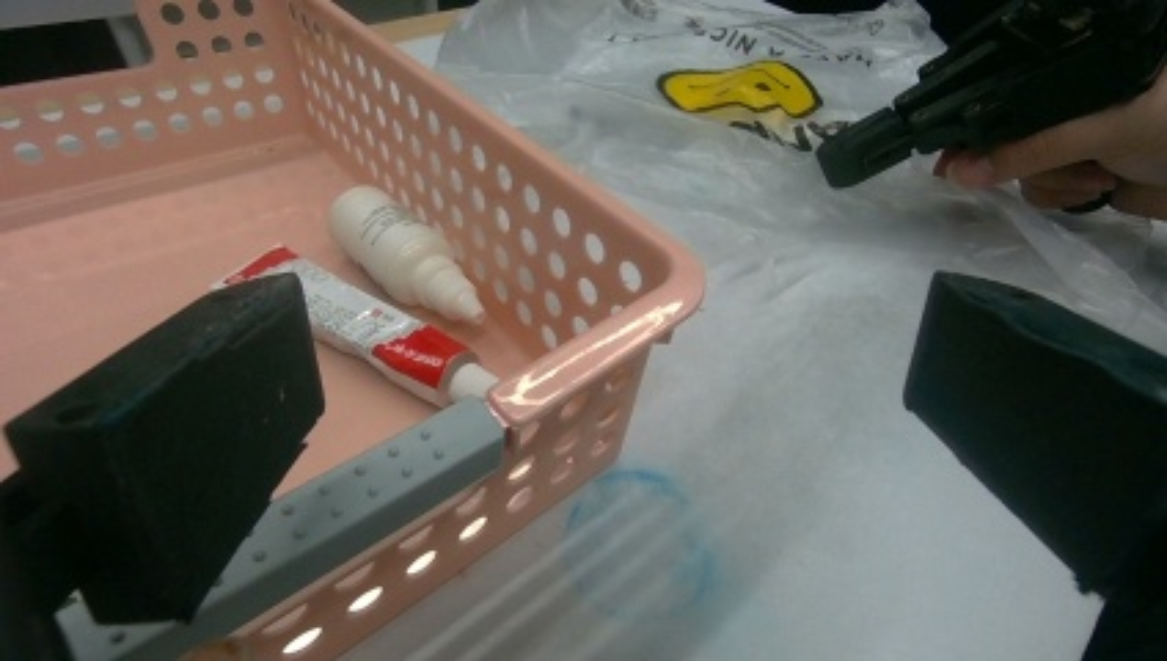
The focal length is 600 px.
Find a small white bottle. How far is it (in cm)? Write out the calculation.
Pixel: (400, 249)
Edge pixels: (383, 288), (436, 232)
Size in pixels = sqrt((436 - 383)^2 + (288 - 232)^2) = 77 px
True size ≈ 2.9 cm
Depth = focal length * true size / size in pixels = 600 * 2.9 / 77 = 22.6 cm
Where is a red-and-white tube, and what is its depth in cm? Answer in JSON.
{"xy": [414, 353], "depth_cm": 20.2}
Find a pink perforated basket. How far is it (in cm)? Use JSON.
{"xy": [180, 161], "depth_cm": 29.6}
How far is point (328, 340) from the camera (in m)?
0.218
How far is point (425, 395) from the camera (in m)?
0.202
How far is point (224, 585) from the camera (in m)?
0.076
